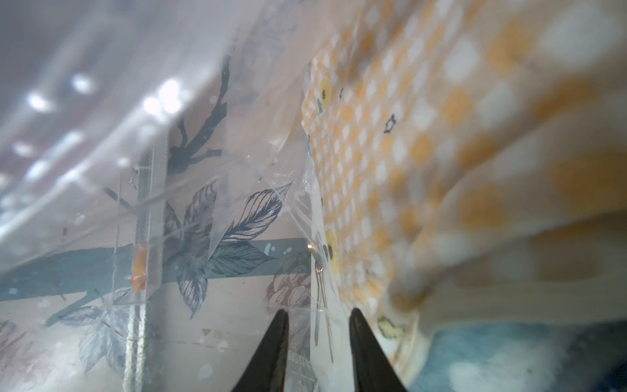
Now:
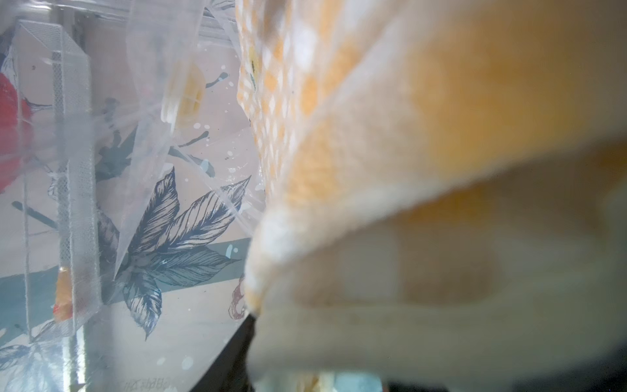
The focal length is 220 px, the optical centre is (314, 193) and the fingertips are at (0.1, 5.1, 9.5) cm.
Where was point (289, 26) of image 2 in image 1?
[377, 77]
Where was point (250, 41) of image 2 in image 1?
[325, 74]
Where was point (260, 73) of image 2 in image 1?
[332, 102]
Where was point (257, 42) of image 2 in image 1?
[333, 77]
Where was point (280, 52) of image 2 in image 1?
[361, 93]
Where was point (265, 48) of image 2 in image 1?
[348, 88]
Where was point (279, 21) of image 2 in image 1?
[363, 68]
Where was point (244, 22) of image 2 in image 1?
[321, 58]
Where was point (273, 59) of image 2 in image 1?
[353, 97]
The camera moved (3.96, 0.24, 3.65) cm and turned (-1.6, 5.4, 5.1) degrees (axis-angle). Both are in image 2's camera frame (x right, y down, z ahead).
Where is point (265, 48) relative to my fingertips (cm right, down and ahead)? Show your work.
Match in image 1: (348, 88)
Lens distortion: small
Without the rotation = (348, 88) rotated by (1.6, -5.4, -5.1) degrees = (318, 80)
Shift in x = 318 − 265 = 53 px
Pixels from centre = 318 − 314 = 4 px
Depth = (focal length × move right − pixels from centre × move ahead) / shift = (220 × 3.96 − 4 × 3.65) / 53 = (871.2 − 14.6) / 53 = 856.6 / 53 = 16.2 cm
Right of the camera ≈ -3.6 cm
Down from the camera ≈ -10.0 cm
From the fingertips = (right, down, depth) − fingertips = (-3.6, -10.0, 16.2) − (0.1, 5.1, 9.5) = (-3.7, -15.1, 6.7) cm
Between the fingers? no
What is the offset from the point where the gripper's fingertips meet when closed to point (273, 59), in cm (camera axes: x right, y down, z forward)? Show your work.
Match in image 1: (353, 97)
Lens distortion: small
Without the rotation = (353, 97) rotated by (1.6, -5.4, -5.1) degrees = (323, 88)
Shift in x = 323 − 273 = 50 px
Pixels from centre = 323 − 314 = 9 px
Depth = (focal length × move right − pixels from centre × move ahead) / shift = (220 × 3.96 − 9 × 3.65) / 50 = (871.2 − 32.85) / 50 = 838.35 / 50 = 16.8 cm
Right of the camera ≈ -3.2 cm
Down from the camera ≈ -9.6 cm
From the fingertips = (right, down, depth) − fingertips = (-3.2, -9.6, 16.8) − (0.1, 5.1, 9.5) = (-3.3, -14.7, 7.3) cm
Between the fingers? no
